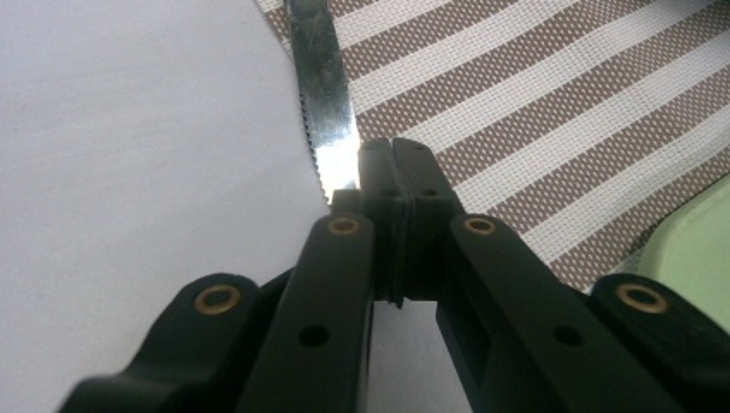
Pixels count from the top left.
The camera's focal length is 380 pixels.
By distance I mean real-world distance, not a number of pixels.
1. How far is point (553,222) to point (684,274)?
Around 1.6 in.
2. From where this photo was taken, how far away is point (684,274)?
The depth is 4.4 in.
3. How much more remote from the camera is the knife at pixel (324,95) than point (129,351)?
Roughly 0.8 in farther from the camera.
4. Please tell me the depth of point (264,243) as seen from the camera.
It's roughly 4.1 in from the lens.
